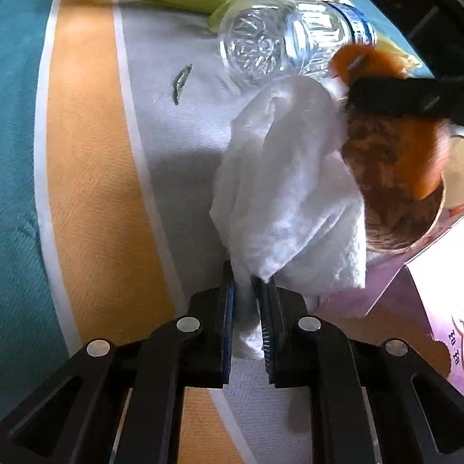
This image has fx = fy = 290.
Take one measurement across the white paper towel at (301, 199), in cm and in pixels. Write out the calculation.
Physical size ≈ 6.3 cm
Opposite edges: (212, 219), (357, 187)
Size in pixels = √((357 - 212)² + (219 - 187)²) = 148 px
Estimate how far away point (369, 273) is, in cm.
12.6
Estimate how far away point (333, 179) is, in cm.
10.8
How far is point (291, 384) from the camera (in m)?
0.064
